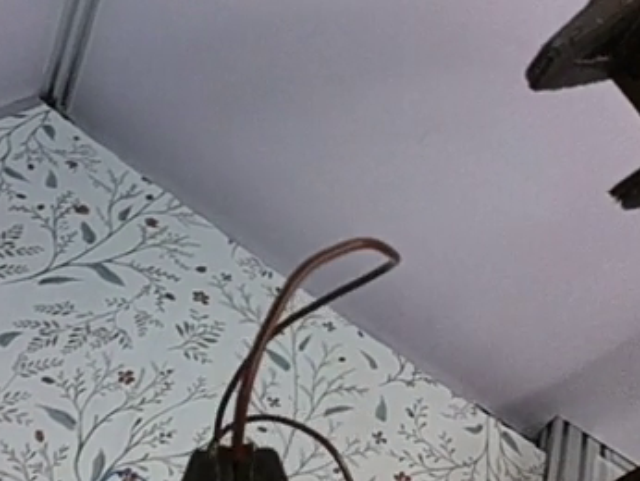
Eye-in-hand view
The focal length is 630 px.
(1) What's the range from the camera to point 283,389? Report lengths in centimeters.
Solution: roughly 54.5 cm
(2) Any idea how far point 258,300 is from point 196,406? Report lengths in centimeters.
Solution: roughly 15.2 cm
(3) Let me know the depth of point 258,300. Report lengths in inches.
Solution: roughly 24.3 in
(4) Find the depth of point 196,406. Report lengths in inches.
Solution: roughly 19.2 in
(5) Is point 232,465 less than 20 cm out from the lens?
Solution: yep
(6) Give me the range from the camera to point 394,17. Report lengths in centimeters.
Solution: roughly 57.2 cm
